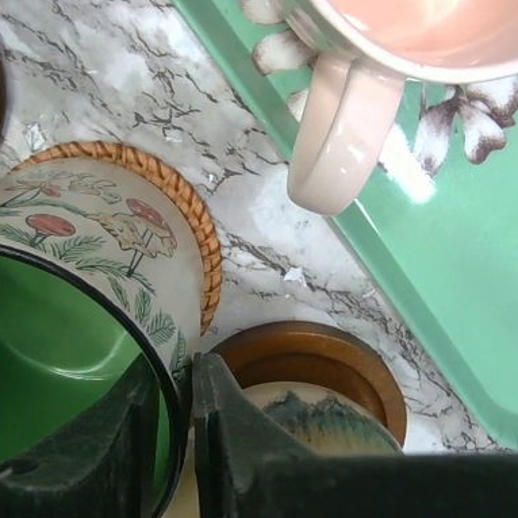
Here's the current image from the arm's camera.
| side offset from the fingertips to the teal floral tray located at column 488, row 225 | 5.0 in right |
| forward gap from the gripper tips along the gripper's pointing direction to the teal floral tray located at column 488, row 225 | 3.1 in |
